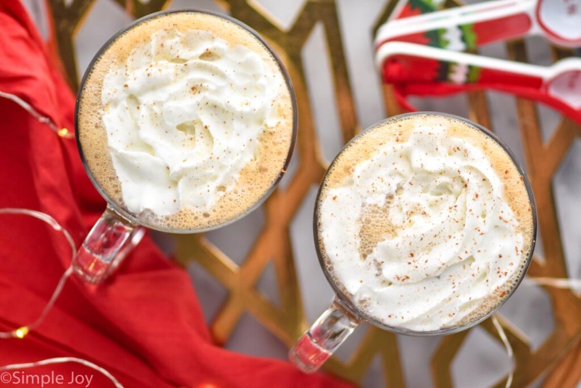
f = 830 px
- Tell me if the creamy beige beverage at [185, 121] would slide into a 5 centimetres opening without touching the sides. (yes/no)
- No.
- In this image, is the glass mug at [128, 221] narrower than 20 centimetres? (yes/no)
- Yes.
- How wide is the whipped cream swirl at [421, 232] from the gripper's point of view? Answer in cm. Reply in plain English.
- Looks like 7.2 centimetres.
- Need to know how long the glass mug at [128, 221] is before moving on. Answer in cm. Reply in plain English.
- Probably 11.6 centimetres.
